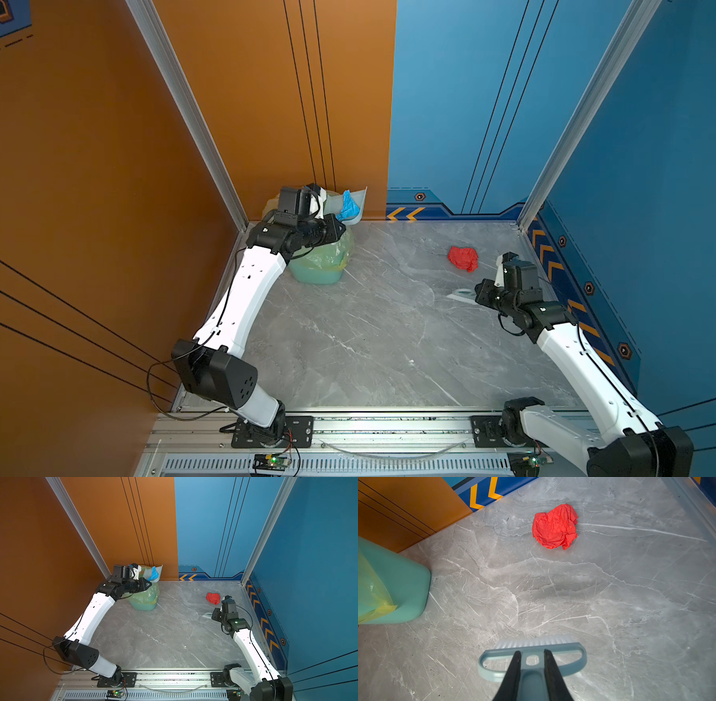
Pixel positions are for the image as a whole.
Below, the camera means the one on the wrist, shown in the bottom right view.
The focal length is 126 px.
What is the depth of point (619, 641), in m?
0.220
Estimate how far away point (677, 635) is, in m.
0.198
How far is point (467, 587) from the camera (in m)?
0.375
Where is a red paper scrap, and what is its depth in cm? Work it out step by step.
Location: (555, 527)
Edge pixels: (533, 525), (575, 527)
Span in pixels = sqrt((575 - 533)^2 + (527 - 525)^2) = 42 px
Physical span ≈ 10.2 cm
Depth = focal length * physical span / span in pixels = 126 * 10.2 / 42 = 30.6 cm
